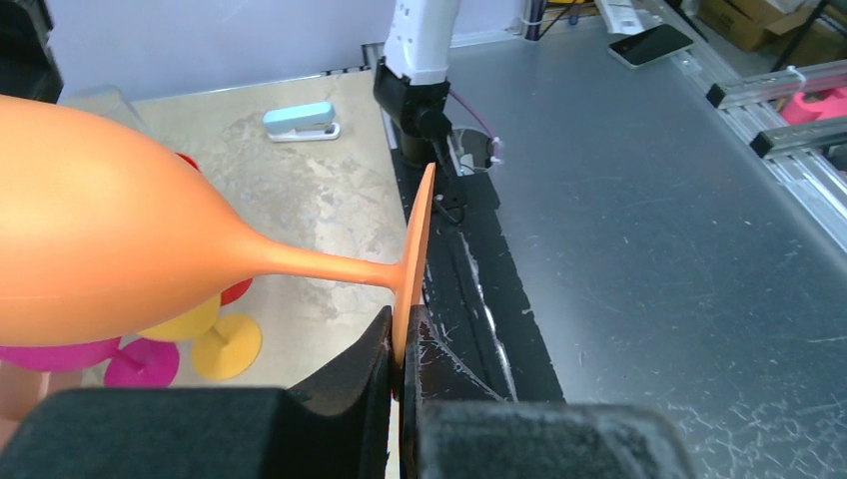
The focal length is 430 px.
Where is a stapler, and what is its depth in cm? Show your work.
Location: (295, 124)
Endpoints: (265, 127), (332, 120)
Size in the image = sqrt((332 - 265)^2 + (127 - 120)^2) = 67 px
Real size ≈ 9.7 cm
Distance = focal length * real size / size in the image = 430 * 9.7 / 67 = 62.3 cm
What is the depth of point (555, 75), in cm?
71.4
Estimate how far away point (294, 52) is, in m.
0.745
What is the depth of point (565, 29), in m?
0.789
